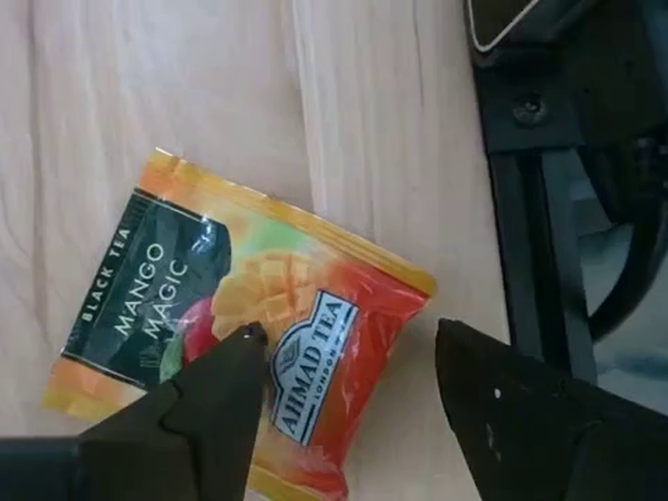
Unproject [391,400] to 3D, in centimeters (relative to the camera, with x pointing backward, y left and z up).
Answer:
(-10.4, -1.3, -3.4)

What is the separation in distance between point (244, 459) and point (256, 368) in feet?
0.06

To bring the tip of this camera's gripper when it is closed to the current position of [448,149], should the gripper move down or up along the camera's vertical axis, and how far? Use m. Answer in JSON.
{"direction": "up", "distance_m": 0.044}

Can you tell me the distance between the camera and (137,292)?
98 mm

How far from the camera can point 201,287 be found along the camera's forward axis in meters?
0.10

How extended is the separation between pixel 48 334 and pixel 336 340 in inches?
2.61

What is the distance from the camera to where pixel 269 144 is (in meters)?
0.11

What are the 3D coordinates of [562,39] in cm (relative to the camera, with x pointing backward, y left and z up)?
(-9.3, -4.6, 4.2)

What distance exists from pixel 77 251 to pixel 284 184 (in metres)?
0.05

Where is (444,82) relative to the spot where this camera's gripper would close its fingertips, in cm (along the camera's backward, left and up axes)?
(0.0, -2.4, 6.0)

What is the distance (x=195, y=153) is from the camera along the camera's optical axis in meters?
0.10

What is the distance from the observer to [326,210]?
106 millimetres

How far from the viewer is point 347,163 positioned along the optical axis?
0.351 ft

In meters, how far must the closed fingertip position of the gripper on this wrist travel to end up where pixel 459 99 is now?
0.06

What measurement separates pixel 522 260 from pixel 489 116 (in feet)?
0.11

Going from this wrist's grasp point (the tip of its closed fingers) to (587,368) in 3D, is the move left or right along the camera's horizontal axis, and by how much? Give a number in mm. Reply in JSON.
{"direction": "right", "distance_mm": 55}

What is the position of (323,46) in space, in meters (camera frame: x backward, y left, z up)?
(-0.108, 0.003, 0.049)

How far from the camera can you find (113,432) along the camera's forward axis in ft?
0.18

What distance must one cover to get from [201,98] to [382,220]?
0.05m

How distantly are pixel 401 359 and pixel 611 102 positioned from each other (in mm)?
67

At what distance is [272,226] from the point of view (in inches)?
3.99

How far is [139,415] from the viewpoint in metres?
0.06
